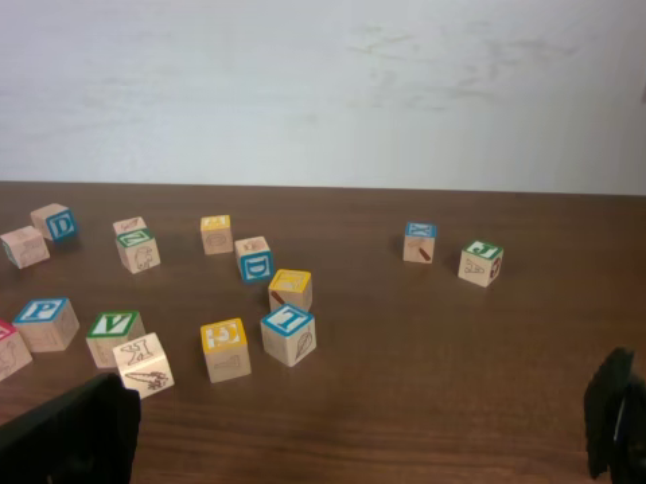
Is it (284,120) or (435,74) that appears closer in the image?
(435,74)

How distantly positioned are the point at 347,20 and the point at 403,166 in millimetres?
199

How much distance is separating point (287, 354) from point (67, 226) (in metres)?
0.35

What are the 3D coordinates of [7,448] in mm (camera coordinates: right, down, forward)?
(-44, 29, 62)

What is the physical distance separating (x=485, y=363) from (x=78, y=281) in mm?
388

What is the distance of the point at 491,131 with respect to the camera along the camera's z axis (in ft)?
1.86

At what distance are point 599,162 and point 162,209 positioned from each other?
1.933 ft

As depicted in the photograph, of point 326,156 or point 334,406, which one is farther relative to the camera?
point 326,156

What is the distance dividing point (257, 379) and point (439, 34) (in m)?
0.44

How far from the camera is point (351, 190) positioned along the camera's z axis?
0.62 m

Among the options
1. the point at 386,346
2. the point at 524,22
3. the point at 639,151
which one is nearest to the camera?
the point at 386,346

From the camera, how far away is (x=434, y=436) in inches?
10.85

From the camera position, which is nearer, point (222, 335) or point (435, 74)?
point (222, 335)

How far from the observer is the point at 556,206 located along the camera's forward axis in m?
0.56

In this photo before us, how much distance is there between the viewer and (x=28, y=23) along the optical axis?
564 millimetres

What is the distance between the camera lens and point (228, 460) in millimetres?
268

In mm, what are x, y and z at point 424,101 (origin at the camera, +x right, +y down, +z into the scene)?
(131, -181, 557)

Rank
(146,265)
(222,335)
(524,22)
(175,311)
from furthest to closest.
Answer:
1. (524,22)
2. (146,265)
3. (175,311)
4. (222,335)

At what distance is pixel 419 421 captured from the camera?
0.28 meters

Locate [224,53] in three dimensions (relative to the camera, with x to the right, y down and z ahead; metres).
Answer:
(-0.125, -0.240, 0.555)

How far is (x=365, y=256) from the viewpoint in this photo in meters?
0.47

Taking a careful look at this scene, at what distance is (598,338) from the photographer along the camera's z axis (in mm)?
346

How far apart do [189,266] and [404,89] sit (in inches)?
13.42
